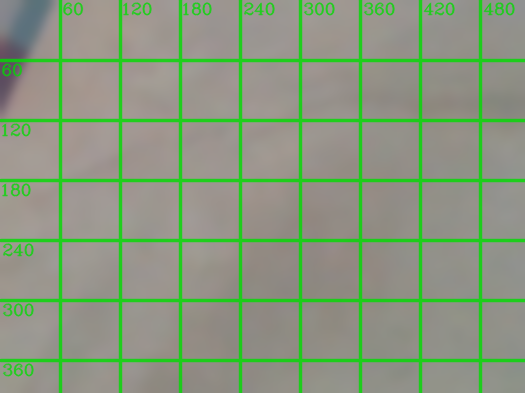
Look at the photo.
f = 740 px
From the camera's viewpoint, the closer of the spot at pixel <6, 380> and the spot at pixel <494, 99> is the spot at pixel <494, 99>.
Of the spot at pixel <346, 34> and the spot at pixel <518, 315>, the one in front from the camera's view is the spot at pixel <518, 315>.
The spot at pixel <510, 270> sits 37.1 cm from the camera.
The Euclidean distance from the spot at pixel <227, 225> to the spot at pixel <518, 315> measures 17.5 cm.
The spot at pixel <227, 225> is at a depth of 46.7 cm.
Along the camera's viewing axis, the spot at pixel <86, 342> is 50.4 cm out.
